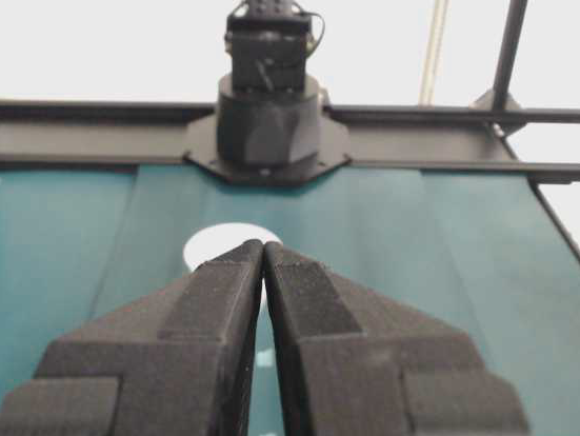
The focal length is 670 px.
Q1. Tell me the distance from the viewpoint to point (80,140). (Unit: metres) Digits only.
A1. 0.806

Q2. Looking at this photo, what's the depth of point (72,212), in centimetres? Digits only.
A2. 66.5

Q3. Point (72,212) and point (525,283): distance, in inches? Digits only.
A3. 17.1

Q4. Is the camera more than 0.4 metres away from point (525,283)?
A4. yes

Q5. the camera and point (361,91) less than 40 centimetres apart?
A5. no

